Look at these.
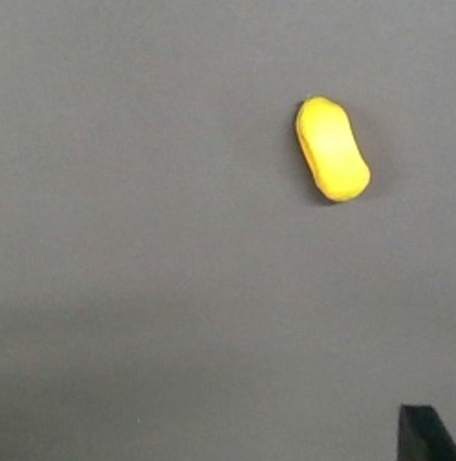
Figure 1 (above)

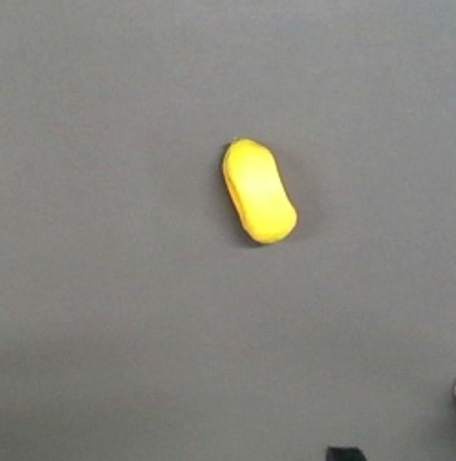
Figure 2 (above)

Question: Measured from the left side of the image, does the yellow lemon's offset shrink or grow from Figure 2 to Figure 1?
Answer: grow

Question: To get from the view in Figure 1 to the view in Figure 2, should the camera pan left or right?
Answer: right

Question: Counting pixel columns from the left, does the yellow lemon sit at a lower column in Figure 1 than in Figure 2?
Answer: no

